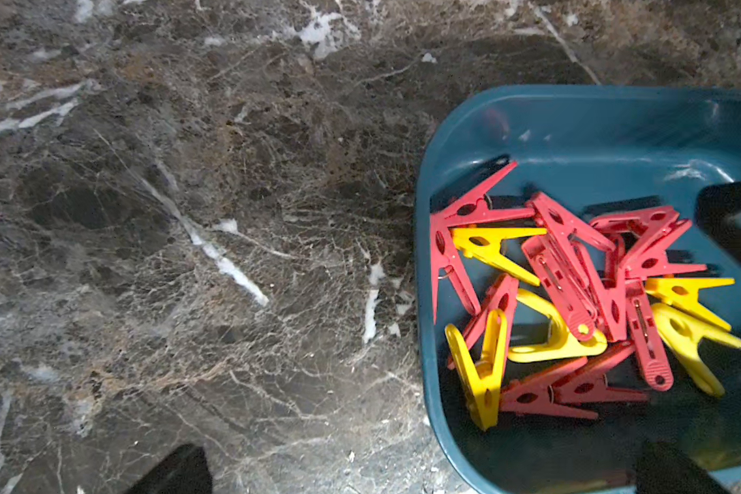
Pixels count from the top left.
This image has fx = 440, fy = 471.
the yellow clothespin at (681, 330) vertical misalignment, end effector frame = down 84 mm
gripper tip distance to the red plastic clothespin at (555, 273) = 167 mm
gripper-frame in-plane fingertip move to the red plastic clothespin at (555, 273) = right 77 mm, down 50 mm
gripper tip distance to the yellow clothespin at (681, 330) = 221 mm
